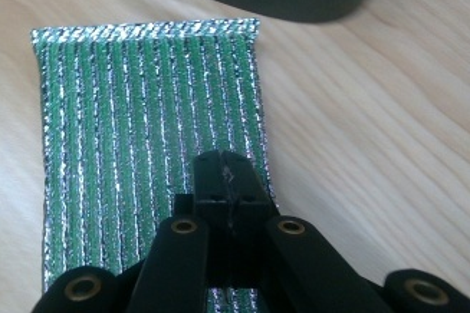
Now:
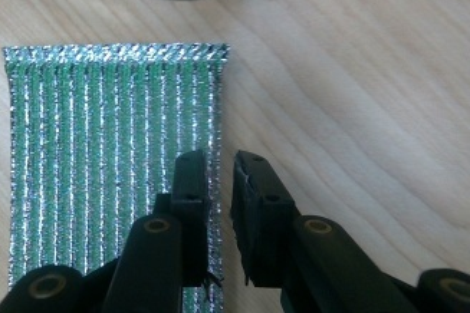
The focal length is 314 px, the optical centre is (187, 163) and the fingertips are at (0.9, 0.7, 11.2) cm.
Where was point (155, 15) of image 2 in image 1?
[288, 37]
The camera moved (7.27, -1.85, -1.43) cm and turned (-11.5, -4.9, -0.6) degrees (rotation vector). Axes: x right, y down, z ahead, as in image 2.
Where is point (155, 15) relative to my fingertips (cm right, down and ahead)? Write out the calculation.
In image 1: (288, 37)
Lens distortion: small
Without the rotation = (288, 37) rotated by (11.5, 4.9, 0.6) degrees = (334, -49)
Shift in x = 334 - 155 = 179 px
Pixels from centre = 334 - 187 = 147 px
Depth = (focal length * move right - pixels from centre * move ahead) / shift = (314 * 7.27 - 147 * (-1.43)) / 179 = (2282.78 - (-210.21)) / 179 = 2492.99 / 179 = 13.9 cm
Right of the camera = (x - centre x) * depth / focal length = (155 - 187) * 13.9 / 314 = -1.4 cm
Down from the camera = (y - centre y) * depth / focal length = (15 - 163) * 13.9 / 314 = -6.6 cm
Offset = (right, down, depth) - fingertips = (-1.4, -6.6, 13.9) - (0.9, 0.7, 11.2) = (-2.3, -7.3, 2.7) cm
If I closed now, would that point be between the fingertips? no
